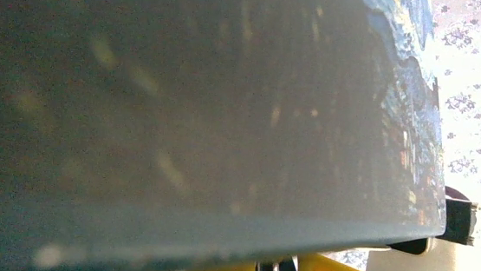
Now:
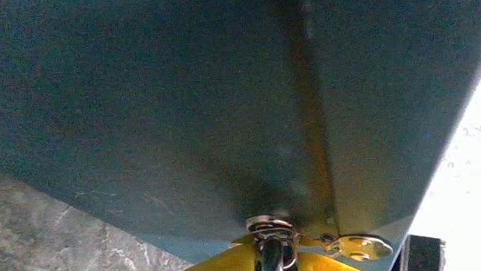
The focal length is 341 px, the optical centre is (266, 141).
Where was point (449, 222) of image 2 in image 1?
[473, 160]
